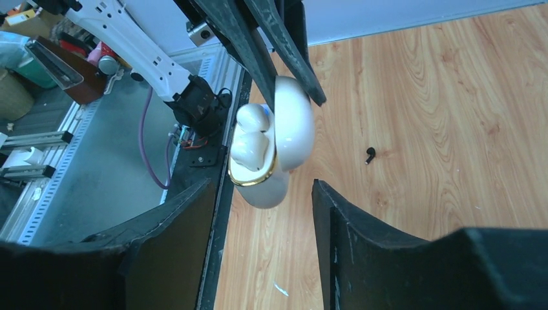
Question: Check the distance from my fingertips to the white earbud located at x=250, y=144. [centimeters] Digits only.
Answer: 4.1

